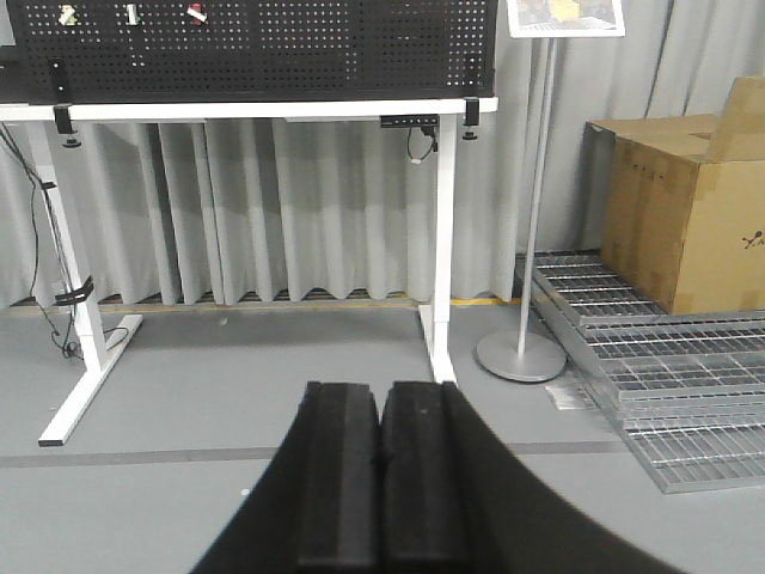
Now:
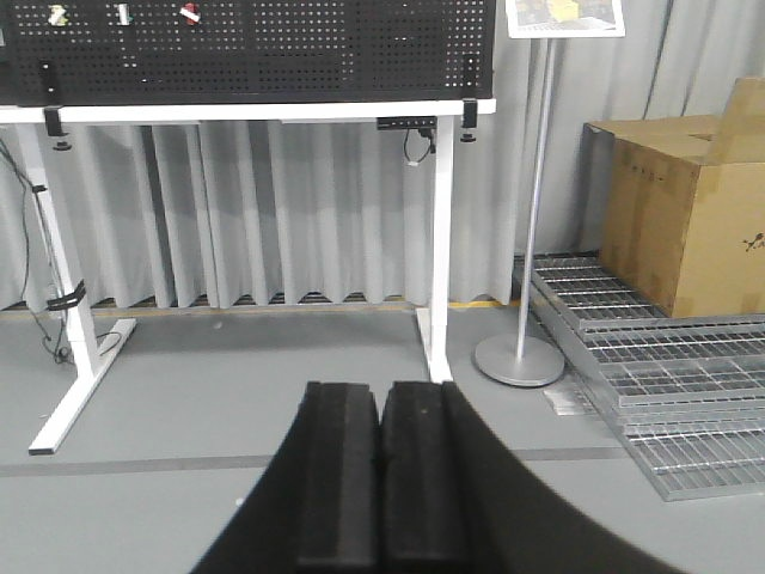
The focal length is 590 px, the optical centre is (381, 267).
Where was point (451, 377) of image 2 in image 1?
[452, 374]
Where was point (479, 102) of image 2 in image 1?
[481, 100]
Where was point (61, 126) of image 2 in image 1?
[71, 123]
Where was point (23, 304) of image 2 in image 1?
[32, 299]
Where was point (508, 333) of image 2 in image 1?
[510, 329]
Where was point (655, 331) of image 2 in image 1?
[655, 328]
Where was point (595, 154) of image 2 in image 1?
[597, 153]
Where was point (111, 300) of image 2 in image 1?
[118, 296]
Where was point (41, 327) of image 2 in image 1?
[49, 322]
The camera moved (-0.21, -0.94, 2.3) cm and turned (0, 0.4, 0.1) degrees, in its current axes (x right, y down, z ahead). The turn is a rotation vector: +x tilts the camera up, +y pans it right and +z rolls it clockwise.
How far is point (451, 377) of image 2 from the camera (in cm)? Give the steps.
In image 1: (452, 374)
Lens distortion: small
Corrected for the turn = (452, 374) rotated by (0, -0.4, -0.1) degrees = (448, 374)
Disparity in x = 448 - 451 = -3 px, too small to triangulate
Estimated depth ≈ 174.0 cm
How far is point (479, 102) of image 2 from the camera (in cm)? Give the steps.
In image 1: (481, 100)
Lens distortion: small
Corrected for the turn = (481, 100) rotated by (0, -0.4, -0.1) degrees = (476, 100)
Disparity in x = 476 - 479 = -3 px, too small to triangulate
Estimated depth ≈ 125.8 cm
